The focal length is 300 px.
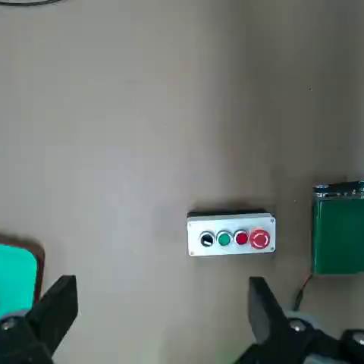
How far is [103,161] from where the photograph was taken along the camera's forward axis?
0.616 m

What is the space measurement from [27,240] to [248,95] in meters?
0.566

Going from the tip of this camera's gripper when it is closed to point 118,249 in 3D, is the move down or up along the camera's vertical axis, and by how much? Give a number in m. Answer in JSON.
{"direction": "down", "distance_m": 0.097}

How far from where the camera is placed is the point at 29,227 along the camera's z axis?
0.639m

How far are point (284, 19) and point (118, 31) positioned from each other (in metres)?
0.325

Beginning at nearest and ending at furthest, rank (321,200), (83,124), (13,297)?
(321,200) → (83,124) → (13,297)

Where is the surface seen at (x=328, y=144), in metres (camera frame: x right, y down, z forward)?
(0.301, -0.077, 0.608)

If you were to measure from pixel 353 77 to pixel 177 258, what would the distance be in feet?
1.710

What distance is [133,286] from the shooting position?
65.9 cm

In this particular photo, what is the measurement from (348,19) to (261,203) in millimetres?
395

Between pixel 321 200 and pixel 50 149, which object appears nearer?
pixel 321 200

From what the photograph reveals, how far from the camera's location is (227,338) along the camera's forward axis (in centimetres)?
67.7

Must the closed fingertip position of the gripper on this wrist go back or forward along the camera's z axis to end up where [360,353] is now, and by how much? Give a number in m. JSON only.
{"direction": "back", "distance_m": 0.072}

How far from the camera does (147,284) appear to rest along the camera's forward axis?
2.159ft

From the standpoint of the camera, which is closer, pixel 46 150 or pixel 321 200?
pixel 321 200

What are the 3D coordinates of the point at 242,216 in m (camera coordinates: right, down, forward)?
(0.117, 0.069, 0.574)

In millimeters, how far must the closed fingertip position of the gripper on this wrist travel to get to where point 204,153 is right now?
474

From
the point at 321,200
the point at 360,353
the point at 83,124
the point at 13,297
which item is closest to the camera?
the point at 360,353

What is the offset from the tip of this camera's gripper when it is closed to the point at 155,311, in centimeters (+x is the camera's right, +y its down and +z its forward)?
(-5.3, 24.4, 51.3)

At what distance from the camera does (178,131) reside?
1.985 feet

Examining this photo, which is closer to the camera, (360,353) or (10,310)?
(360,353)

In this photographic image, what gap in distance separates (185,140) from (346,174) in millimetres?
347

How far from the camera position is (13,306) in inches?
25.87

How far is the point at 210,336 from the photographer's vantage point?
2.220 ft

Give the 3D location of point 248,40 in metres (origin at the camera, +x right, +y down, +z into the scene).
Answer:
(0.130, -0.276, 0.577)

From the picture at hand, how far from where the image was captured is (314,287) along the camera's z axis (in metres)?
0.657

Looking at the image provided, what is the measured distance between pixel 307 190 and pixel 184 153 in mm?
272
